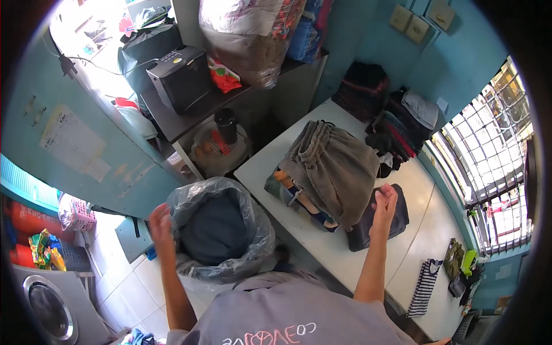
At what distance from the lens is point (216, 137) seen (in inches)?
36.59

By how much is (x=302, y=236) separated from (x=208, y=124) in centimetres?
79.8

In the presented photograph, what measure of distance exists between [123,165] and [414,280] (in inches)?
51.34

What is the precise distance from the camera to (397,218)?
55.2 centimetres

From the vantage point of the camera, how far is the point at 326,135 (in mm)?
433

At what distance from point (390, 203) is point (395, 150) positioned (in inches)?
20.27

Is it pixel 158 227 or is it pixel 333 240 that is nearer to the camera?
pixel 158 227

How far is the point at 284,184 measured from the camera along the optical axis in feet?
1.71

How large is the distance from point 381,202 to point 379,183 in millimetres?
424

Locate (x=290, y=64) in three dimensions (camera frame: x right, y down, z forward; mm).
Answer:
(87, -465, 601)

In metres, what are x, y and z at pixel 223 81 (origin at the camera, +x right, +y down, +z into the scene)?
(-0.140, -0.303, 0.473)

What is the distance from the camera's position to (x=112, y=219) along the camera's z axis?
1.58 m

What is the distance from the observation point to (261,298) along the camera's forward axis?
0.28 metres

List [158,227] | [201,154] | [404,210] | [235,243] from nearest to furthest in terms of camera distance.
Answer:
1. [158,227]
2. [235,243]
3. [404,210]
4. [201,154]

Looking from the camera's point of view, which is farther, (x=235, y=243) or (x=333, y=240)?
(x=333, y=240)

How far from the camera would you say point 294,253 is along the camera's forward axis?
1160 millimetres

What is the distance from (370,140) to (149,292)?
1789 millimetres

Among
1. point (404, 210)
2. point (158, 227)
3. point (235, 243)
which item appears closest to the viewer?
point (158, 227)

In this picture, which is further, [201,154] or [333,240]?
[201,154]

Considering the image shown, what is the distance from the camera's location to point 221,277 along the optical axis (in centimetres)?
42.4

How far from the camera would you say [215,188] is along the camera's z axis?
18.39 inches

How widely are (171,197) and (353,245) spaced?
2.025ft

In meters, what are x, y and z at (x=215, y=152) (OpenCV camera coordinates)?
(-0.283, -0.142, 0.901)
